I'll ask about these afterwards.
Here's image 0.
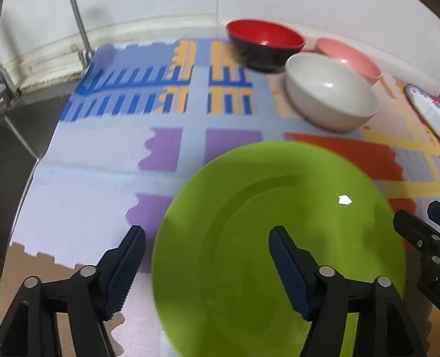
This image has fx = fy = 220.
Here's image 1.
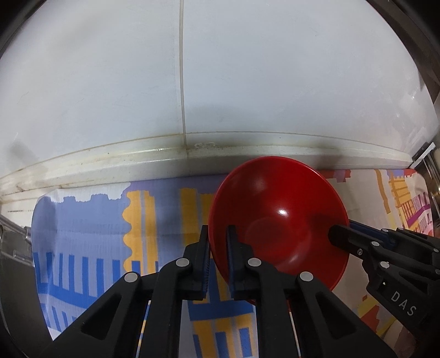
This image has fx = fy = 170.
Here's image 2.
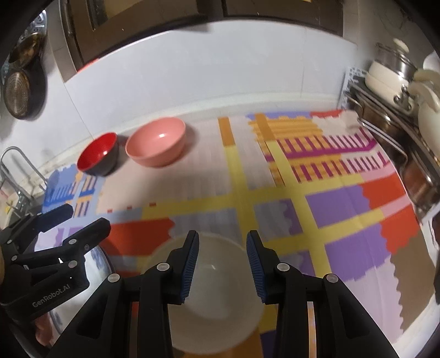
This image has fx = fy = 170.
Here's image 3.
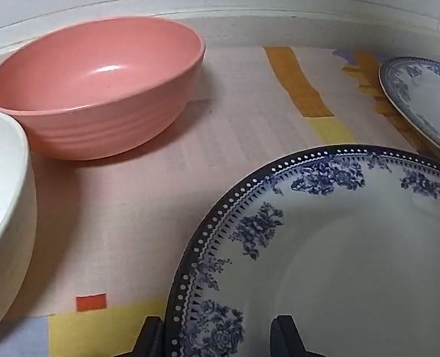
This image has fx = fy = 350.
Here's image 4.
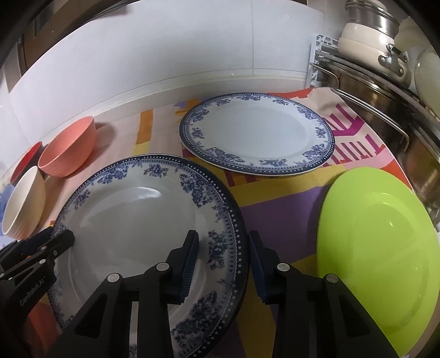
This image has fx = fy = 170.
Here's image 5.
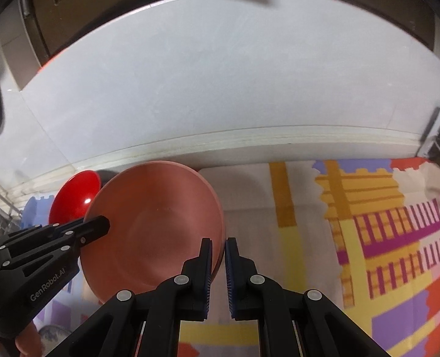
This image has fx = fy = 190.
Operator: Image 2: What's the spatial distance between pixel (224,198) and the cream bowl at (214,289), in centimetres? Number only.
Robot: 13.7
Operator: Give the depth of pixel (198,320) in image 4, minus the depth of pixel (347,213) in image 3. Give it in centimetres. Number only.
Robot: -7.7
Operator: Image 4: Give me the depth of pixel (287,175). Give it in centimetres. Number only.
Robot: 16.8
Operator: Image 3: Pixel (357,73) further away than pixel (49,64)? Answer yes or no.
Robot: Yes.
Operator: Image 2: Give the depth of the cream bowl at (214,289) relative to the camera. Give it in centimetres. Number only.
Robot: 18.4
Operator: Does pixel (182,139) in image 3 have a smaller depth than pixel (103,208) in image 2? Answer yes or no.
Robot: Yes.
